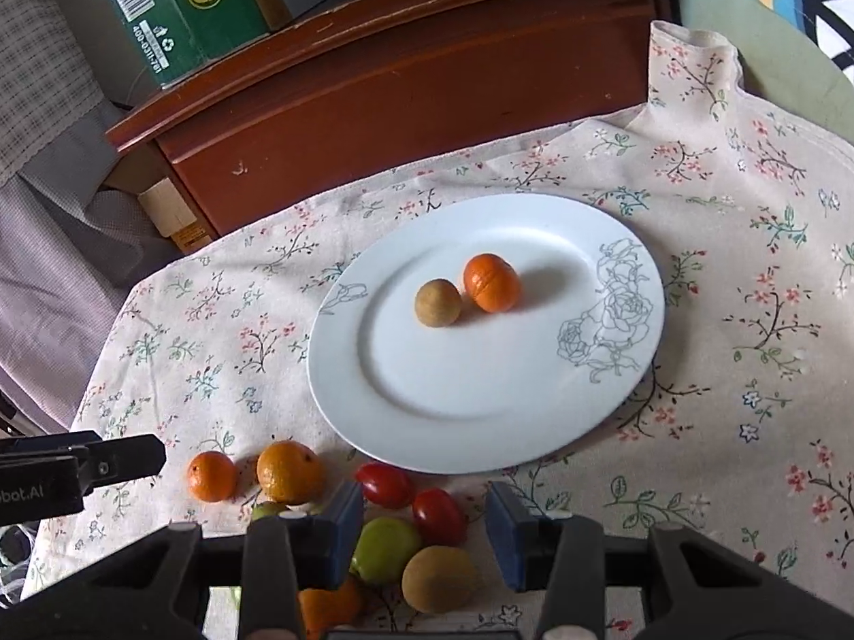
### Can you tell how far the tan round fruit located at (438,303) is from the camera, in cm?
27.3 centimetres

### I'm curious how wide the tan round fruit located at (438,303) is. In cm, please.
2.6 centimetres

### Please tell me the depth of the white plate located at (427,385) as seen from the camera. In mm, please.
266 millimetres

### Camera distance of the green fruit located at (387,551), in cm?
19.7 centimetres

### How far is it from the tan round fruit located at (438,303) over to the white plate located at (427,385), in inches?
1.8 inches

